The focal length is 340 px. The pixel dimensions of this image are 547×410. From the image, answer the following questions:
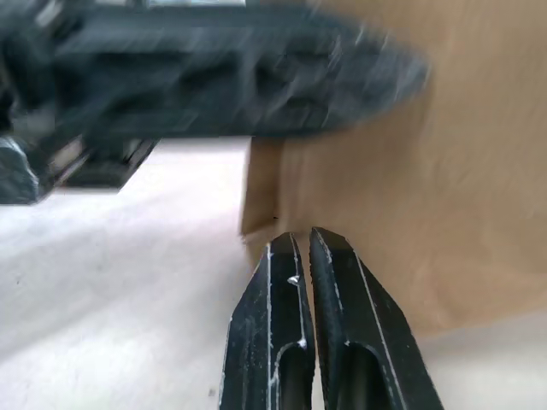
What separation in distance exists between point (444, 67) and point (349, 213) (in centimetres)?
4.4

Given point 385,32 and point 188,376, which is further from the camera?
point 188,376

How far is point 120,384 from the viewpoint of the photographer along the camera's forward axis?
4.92 inches

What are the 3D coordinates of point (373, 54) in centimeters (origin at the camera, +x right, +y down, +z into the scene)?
(2.4, -3.4, 7.6)

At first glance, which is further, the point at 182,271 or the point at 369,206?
the point at 182,271

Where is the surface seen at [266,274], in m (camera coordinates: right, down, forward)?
(0.000, 0.015, 0.071)

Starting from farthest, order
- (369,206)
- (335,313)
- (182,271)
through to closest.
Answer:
(182,271)
(369,206)
(335,313)

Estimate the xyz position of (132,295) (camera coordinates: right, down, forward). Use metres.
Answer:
(-0.063, 0.043, 0.156)

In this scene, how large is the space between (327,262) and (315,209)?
0.031m

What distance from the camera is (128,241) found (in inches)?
7.16

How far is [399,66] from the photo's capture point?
7.6 centimetres

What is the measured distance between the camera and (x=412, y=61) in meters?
0.076

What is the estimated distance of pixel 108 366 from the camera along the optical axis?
13.0cm

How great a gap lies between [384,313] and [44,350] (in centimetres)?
13.9

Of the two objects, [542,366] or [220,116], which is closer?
[220,116]

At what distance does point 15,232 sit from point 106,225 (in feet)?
0.162

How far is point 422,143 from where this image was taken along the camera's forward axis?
8.6 cm

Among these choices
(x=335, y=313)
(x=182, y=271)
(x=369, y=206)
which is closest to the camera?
(x=335, y=313)

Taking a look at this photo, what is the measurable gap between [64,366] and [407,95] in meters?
0.153

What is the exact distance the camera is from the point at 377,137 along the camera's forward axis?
90mm

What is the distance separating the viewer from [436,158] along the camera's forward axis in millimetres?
86

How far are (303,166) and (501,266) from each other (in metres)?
0.060

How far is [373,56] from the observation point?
76mm
